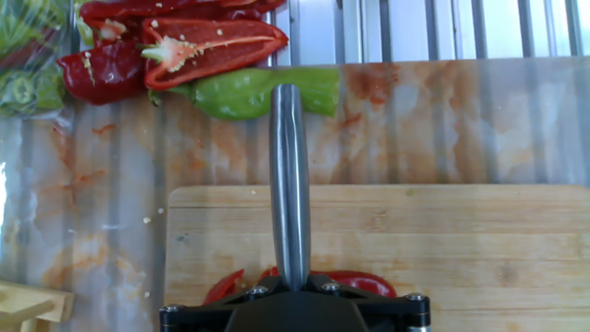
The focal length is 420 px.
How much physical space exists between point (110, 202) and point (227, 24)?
0.18 m

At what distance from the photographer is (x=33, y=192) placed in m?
0.37

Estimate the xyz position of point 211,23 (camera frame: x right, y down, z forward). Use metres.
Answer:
(-0.072, -0.122, 0.345)

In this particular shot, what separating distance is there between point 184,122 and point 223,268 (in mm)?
132

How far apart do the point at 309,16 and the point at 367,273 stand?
22.8 centimetres

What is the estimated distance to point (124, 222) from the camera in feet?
1.18

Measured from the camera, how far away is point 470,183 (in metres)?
0.35

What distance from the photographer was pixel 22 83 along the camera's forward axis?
351mm

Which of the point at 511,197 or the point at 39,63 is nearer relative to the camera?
the point at 511,197

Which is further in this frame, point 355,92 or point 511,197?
point 355,92

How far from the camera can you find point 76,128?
1.224 feet

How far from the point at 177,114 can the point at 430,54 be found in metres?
0.23

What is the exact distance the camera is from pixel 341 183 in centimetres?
35.4

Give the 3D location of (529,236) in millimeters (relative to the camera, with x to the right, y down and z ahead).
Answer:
(180, 50, 326)

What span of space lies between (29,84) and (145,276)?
189mm

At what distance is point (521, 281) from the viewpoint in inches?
12.68

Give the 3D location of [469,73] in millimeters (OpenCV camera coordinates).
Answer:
(147, -85, 359)

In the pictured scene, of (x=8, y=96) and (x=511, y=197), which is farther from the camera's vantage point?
(x=8, y=96)

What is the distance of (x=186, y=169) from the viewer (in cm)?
36.3

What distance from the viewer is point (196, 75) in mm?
336

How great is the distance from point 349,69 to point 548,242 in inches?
8.31
